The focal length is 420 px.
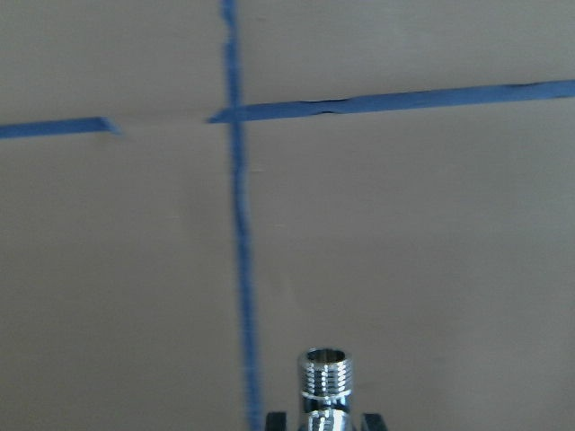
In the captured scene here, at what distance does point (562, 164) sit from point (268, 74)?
7.12 inches

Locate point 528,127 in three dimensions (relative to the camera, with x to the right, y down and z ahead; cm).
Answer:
(13.7, -4.9, 23.8)

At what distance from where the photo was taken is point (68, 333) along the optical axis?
0.290 meters

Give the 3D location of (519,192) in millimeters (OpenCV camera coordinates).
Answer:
(133, -12, 239)

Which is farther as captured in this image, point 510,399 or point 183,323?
point 183,323

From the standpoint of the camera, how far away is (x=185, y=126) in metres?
0.272

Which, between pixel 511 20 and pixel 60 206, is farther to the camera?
pixel 60 206

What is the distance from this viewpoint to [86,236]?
289mm

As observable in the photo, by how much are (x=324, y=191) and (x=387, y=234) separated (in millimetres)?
46

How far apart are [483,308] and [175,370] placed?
0.655 feet

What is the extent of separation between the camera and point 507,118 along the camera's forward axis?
0.239 metres

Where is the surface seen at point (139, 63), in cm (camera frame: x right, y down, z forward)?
(-9.9, -10.1, 27.6)

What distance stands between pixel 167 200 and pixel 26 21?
0.164 metres

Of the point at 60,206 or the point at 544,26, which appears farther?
the point at 60,206

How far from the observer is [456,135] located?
24.4 centimetres

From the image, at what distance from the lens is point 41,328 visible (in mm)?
292

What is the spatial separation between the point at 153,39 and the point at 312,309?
0.204 m

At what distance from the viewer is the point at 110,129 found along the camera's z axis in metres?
0.282

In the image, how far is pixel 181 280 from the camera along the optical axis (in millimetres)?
276

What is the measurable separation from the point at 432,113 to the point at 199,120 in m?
0.146

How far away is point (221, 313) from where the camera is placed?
0.891 feet
